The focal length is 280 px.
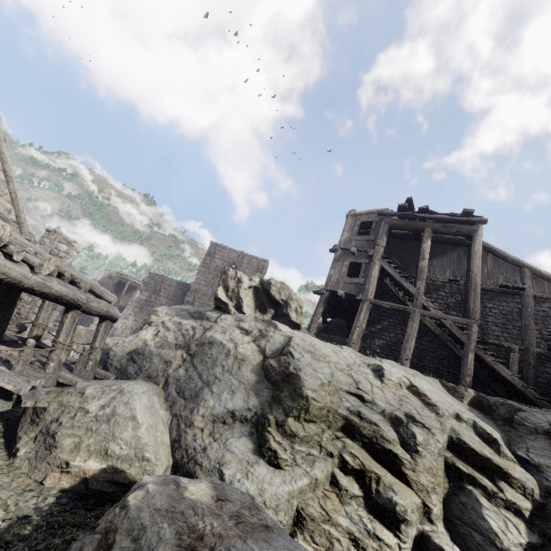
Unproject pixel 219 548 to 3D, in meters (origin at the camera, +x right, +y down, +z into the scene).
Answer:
(-0.44, 2.17, 2.23)

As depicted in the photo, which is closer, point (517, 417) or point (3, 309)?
point (3, 309)

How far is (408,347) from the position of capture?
1291 cm

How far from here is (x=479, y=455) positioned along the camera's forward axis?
24.0 ft

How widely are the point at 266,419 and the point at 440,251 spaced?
47.7 feet

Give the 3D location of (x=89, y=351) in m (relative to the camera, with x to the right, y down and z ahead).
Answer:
(-6.36, 2.62, 9.63)

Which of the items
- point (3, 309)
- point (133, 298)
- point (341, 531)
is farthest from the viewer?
point (133, 298)

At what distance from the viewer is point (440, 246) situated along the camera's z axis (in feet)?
55.3

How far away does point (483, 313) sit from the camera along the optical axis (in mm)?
14622

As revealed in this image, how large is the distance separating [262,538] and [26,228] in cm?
1010

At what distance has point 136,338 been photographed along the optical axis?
12156 millimetres

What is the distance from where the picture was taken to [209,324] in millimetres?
11453

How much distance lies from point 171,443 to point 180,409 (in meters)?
0.94

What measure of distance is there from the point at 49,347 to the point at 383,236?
53.0 ft

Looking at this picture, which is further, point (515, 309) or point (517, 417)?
point (515, 309)

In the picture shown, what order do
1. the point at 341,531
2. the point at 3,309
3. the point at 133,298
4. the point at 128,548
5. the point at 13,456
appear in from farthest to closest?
the point at 133,298, the point at 3,309, the point at 13,456, the point at 341,531, the point at 128,548

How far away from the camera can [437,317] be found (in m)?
13.2

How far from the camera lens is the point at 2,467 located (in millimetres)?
6258

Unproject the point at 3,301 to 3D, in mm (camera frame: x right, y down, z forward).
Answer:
(-8004, 765, 8265)

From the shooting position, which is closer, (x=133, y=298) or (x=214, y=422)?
(x=214, y=422)

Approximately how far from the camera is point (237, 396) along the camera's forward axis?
820 cm

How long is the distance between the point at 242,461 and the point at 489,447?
261 inches

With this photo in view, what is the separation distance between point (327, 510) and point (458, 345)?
11322 millimetres
